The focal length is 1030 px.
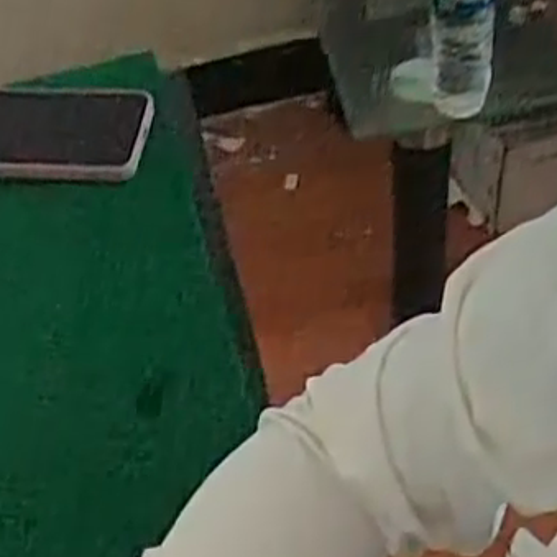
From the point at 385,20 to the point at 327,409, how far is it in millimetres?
1192

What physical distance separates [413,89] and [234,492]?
32.39 inches

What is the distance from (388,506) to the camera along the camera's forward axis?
428mm

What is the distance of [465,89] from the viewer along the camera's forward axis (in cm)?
108.9

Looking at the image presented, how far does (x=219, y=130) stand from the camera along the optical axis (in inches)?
67.32

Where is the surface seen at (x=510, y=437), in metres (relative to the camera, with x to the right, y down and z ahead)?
(0.083, 0.057, 0.364)

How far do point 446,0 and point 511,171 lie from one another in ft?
1.516

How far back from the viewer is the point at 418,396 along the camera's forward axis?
0.424m

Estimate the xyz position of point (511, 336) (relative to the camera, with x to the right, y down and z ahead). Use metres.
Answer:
(0.082, 0.020, 0.360)

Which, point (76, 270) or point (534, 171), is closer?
point (76, 270)

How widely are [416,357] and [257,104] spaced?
1.263 m

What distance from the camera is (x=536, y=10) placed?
1162 millimetres

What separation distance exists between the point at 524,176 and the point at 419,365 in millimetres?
1098

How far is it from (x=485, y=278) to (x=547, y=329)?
0.181ft

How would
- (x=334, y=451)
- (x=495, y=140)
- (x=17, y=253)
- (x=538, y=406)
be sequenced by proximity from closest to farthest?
(x=538, y=406), (x=334, y=451), (x=17, y=253), (x=495, y=140)

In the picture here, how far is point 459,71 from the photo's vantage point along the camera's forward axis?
1.073m

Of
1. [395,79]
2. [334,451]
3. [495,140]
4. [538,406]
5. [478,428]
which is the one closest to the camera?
[538,406]

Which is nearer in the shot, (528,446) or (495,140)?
(528,446)

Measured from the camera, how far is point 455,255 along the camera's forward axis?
156.9 cm

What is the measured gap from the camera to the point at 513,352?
357 mm

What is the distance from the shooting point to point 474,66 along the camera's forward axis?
1.077 m

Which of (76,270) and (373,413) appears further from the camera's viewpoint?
(76,270)

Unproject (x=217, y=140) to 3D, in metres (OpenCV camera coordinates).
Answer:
(-0.101, -0.228, 1.727)
